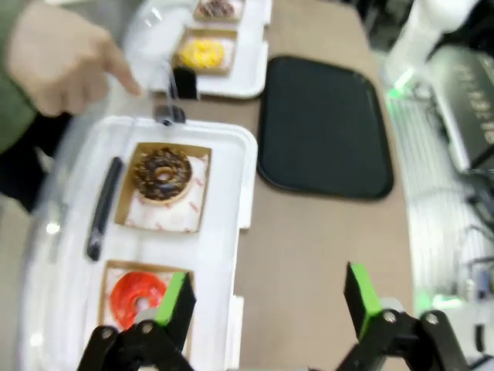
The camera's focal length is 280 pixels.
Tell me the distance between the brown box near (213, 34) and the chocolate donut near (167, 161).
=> 39.1 centimeters.
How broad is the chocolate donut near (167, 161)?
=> 9.2 centimeters.
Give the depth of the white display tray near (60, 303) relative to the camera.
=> 34.4 centimeters.
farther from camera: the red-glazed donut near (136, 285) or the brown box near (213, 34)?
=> The brown box.
